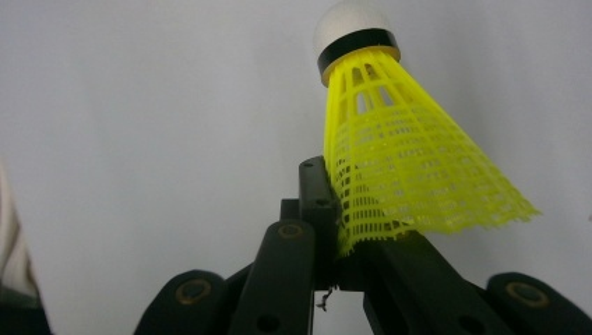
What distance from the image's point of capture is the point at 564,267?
157mm

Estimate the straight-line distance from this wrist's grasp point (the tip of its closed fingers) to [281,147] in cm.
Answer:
6.2

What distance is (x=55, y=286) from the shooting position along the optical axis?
7.35 inches

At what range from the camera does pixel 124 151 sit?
0.178m

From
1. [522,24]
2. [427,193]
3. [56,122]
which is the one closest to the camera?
[427,193]

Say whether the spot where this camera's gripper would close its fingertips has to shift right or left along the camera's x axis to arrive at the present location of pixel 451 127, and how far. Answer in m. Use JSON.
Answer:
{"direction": "right", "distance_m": 0.028}

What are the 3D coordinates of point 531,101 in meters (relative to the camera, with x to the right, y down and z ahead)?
(0.122, -0.034, 0.155)

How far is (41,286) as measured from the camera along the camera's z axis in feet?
0.615

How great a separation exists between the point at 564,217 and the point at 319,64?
6.33 inches

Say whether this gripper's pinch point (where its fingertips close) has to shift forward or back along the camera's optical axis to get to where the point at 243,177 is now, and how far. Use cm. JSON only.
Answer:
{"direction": "forward", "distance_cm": 6.0}

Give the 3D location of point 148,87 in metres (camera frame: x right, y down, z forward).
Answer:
(-0.085, -0.046, 0.175)

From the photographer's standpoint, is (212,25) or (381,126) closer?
(381,126)

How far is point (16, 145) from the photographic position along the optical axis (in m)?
0.185

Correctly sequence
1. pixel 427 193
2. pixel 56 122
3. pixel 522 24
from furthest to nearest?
pixel 56 122, pixel 522 24, pixel 427 193

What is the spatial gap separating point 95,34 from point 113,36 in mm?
12

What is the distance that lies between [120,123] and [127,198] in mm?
45

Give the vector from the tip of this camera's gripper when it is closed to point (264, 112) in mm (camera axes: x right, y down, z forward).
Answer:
(-26, -37, 57)

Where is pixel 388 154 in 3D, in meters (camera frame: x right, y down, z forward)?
(0.022, -0.003, 0.072)

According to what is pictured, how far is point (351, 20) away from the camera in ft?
0.248

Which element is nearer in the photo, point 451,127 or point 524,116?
point 451,127

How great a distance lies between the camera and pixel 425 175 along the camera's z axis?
0.227 ft

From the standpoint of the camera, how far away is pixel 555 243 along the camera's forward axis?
0.515 feet

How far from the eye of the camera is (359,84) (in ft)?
0.247

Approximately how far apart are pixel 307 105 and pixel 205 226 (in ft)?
0.297

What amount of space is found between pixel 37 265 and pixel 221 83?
162 mm

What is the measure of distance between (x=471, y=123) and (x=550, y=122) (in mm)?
39

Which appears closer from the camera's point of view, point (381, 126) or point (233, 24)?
point (381, 126)
